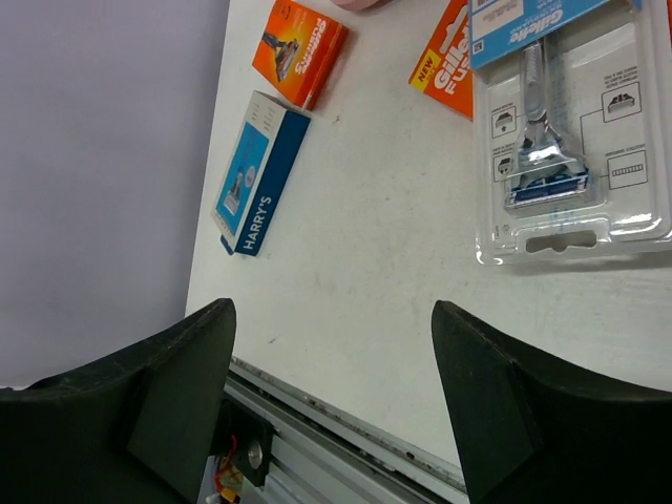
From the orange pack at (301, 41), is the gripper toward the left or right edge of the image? Right.
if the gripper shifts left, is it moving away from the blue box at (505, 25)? Yes.
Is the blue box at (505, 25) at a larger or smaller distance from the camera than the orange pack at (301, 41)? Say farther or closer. Closer.
